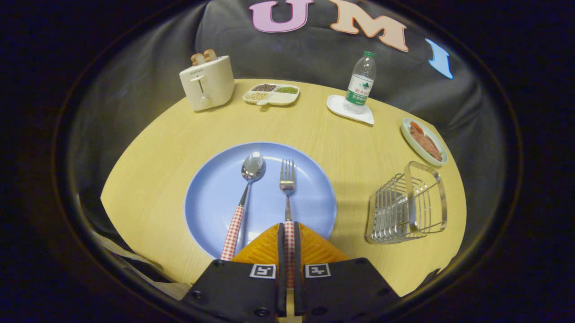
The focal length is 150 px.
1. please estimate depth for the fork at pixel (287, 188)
0.204m or so.
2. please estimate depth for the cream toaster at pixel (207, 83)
0.277m or so.
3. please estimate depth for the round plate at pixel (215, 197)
0.197m or so.
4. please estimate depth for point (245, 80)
0.510m or so.
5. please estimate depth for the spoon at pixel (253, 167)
0.225m or so.
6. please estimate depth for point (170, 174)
0.230m or so.
